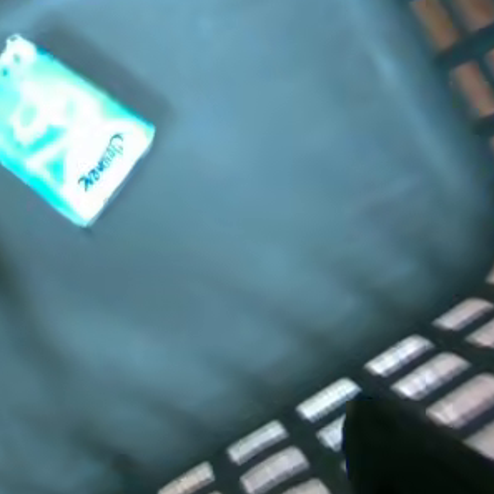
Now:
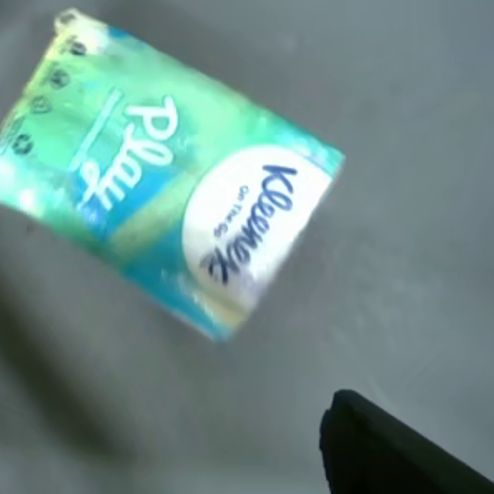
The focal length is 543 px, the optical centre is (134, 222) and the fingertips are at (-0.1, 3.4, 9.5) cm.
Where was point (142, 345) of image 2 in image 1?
[39, 230]
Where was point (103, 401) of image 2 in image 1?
[13, 265]
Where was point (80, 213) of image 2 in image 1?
[11, 149]
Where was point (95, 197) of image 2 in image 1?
[19, 140]
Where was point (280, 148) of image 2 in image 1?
[122, 122]
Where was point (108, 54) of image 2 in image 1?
[33, 63]
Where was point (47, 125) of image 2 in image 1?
out of view
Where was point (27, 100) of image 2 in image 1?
out of view
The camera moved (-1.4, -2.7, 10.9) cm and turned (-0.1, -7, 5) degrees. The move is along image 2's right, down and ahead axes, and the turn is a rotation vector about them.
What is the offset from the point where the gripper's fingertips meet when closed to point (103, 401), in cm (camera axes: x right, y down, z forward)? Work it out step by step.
Same point in image 1: (13, 265)
Lens distortion: small
Without the rotation = (13, 265) rotated by (0.1, 7, -5) degrees = (85, 271)
Disparity in y = 271 - 401 = -130 px
Pixels from centre = 271 - 222 = 49 px
Depth = (focal length * move down - pixels from centre * move ahead) / disparity = (543 * (-2.7) - 49 * 10.9) / (-130) = (-1466.1 - 534.1) / (-130) = -2000.2 / (-130) = 15.4 cm
Right of the camera = (x - centre x) * depth / focal length = (103 - 134) * 15.4 / 543 = -0.9 cm
Down from the camera = (y - centre y) * depth / focal length = (401 - 222) * 15.4 / 543 = 5.1 cm
Offset = (right, down, depth) - fingertips = (-0.9, 5.1, 15.4) - (-0.1, 3.4, 9.5) = (-0.8, 1.7, 5.9) cm
Is that point where the fingertips would close? no
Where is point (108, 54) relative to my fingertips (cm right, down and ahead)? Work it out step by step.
Same point in image 1: (33, 63)
Lens distortion: small, but there's too little parallax to triangulate reliably
Estimated depth: about 11.9 cm
Right of the camera = (x - centre x) * depth / focal length = (108 - 134) * 11.9 / 543 = -0.6 cm
Down from the camera = (y - centre y) * depth / focal length = (54 - 222) * 11.9 / 543 = -3.7 cm
Offset = (right, down, depth) - fingertips = (-0.6, -3.7, 11.9) - (-0.1, 3.4, 9.5) = (-0.5, -7.1, 2.4) cm
Is that point where the fingertips would close? no
